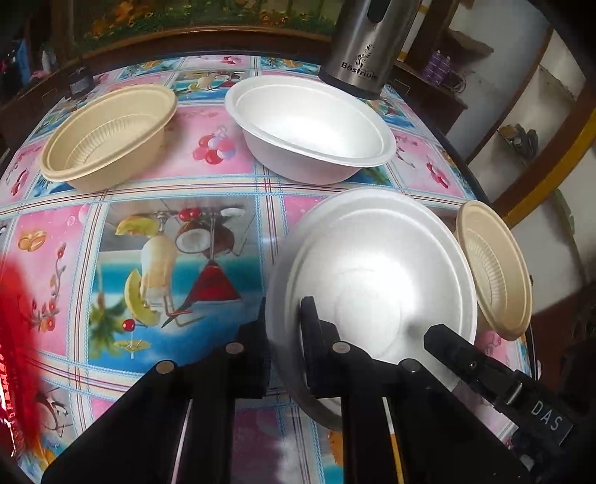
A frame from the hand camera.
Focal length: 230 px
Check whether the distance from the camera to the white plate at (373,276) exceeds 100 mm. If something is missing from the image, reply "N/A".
Yep
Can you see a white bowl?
Yep
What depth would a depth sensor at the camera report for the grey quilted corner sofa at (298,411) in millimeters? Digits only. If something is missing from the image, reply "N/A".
N/A
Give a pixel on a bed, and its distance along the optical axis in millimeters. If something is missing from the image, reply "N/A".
N/A
